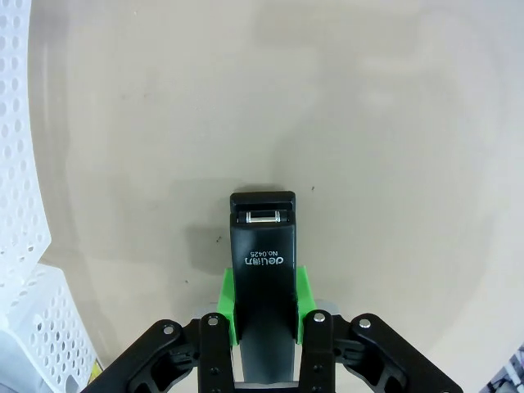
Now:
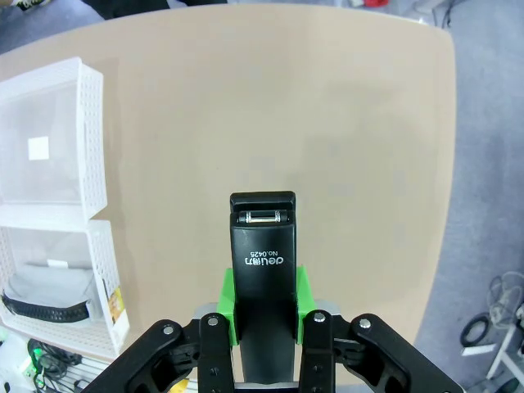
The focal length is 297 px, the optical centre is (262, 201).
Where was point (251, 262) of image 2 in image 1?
moved
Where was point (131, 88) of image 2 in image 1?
out of view
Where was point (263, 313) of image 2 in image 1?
moved
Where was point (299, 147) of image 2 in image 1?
[482, 164]
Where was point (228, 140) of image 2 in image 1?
[353, 124]
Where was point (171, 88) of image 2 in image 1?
out of view
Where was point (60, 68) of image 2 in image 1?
out of view
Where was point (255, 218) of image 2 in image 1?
moved
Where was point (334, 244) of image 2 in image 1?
[465, 315]
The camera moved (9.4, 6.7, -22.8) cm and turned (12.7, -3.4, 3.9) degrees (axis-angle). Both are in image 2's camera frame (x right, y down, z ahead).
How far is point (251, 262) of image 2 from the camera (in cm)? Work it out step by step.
Match in image 1: it moved, so can't triangulate
Depth by eye ≈ 12.8 cm
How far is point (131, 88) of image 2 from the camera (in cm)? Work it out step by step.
Match in image 1: out of view, so can't triangulate
Depth by eye ≈ 35.6 cm
